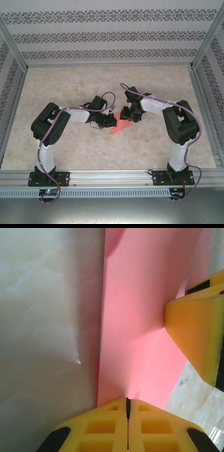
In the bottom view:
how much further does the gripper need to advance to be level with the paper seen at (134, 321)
Looks like 14 millimeters.
